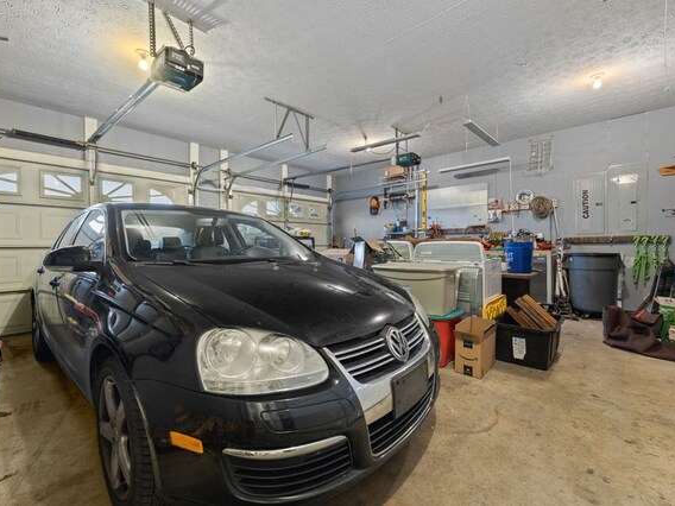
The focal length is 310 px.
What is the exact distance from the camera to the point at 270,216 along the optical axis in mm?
7217

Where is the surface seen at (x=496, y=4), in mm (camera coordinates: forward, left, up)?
(2517, -1296, 2032)

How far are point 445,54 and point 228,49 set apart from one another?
7.20 ft

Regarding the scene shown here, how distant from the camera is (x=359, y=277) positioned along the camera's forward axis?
169 cm

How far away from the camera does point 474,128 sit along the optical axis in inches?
171

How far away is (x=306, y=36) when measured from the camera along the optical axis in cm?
290

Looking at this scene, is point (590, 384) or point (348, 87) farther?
point (348, 87)

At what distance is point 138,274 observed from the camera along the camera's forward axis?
1223 mm

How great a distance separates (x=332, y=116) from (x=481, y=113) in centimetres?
228

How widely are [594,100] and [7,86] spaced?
761 cm

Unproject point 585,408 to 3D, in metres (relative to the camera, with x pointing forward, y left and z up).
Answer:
(2.04, -1.64, -1.02)

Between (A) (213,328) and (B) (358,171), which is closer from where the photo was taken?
(A) (213,328)

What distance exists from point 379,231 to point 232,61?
554 cm

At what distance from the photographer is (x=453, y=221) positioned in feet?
22.0

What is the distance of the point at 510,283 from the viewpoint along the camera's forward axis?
375cm

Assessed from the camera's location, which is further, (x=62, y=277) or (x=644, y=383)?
(x=644, y=383)

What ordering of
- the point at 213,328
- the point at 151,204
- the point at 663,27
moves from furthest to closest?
the point at 663,27 → the point at 151,204 → the point at 213,328

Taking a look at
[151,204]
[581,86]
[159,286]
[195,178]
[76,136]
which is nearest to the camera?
[159,286]

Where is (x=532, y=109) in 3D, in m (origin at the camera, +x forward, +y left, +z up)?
(4.57, -2.90, 2.12)

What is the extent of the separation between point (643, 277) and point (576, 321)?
52.3 inches

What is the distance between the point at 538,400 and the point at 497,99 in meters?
3.84

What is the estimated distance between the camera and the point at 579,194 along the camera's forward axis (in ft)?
17.3

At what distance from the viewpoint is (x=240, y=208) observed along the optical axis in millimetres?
6652
